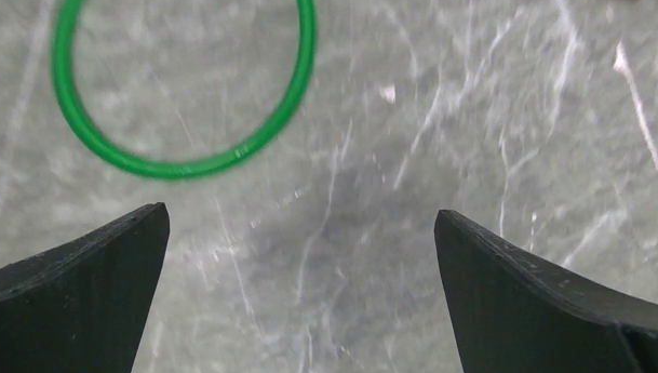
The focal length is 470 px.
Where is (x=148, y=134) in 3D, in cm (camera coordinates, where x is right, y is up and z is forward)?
(-12.9, 3.7, 32.8)

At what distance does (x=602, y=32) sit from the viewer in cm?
34.8

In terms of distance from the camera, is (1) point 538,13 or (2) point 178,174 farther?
(1) point 538,13

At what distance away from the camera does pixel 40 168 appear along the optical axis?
0.32m

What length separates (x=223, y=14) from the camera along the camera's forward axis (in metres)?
0.34

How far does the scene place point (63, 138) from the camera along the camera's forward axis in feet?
1.07

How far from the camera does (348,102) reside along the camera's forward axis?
1.102 feet

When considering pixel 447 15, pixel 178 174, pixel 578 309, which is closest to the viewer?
pixel 578 309

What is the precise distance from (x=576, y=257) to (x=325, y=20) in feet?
0.82

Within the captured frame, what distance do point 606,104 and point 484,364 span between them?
12.12 inches

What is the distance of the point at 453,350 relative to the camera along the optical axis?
12.94 inches

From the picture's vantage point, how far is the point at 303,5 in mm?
331

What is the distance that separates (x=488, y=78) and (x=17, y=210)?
1.147ft

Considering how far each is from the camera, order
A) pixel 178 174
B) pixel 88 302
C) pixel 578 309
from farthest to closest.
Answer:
pixel 178 174, pixel 88 302, pixel 578 309

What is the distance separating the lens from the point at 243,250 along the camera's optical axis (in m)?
0.33

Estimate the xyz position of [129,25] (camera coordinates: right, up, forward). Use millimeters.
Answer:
(-147, 118, 332)

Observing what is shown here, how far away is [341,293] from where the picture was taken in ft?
1.07

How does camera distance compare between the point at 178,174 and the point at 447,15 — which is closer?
the point at 178,174

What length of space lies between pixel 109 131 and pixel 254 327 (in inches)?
6.74

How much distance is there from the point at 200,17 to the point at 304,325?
9.16 inches

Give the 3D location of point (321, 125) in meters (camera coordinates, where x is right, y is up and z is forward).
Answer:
(-0.006, 0.044, 0.334)

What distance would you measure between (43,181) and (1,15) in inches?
5.03

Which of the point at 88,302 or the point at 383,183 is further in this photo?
the point at 383,183
